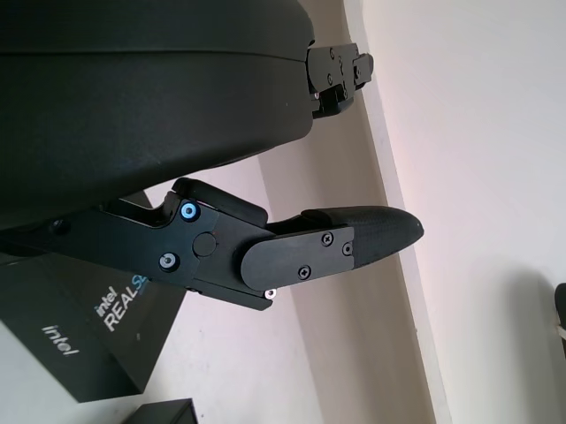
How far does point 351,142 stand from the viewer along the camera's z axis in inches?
21.87

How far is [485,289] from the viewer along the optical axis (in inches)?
22.37

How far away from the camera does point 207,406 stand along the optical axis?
277mm

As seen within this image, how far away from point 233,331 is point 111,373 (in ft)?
0.650

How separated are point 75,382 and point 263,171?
0.441 m

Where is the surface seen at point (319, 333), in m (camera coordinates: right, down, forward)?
(0.064, 0.218, 0.609)

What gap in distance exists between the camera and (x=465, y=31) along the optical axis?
1.655 ft

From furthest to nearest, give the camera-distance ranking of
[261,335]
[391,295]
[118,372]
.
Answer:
[391,295], [261,335], [118,372]

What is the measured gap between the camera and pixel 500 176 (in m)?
0.534

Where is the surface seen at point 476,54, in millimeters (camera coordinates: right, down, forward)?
(285, -230, 508)

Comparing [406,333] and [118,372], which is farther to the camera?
[406,333]

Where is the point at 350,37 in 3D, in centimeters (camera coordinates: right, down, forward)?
(9.8, -25.1, 50.3)

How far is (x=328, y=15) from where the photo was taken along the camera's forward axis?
0.523m

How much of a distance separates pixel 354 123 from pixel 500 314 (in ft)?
1.312

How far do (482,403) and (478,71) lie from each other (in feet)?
1.835

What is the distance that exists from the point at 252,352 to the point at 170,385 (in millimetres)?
151

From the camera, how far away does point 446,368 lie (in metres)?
0.600

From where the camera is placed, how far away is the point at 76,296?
0.147 m

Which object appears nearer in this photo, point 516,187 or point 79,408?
point 79,408

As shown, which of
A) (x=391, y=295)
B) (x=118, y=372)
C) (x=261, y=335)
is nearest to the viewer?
(x=118, y=372)

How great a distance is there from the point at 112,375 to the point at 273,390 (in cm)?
29.5

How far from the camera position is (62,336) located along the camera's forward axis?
0.496 feet
